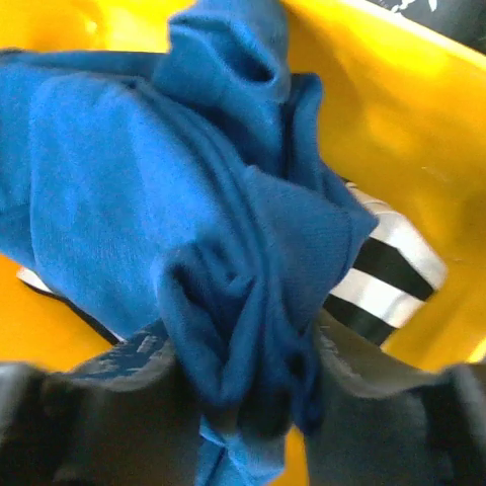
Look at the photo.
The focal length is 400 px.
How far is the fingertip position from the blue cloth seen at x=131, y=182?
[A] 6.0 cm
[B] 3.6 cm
A
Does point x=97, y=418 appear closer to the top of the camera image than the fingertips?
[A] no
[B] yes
A
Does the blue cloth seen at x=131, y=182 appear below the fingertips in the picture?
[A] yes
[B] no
B
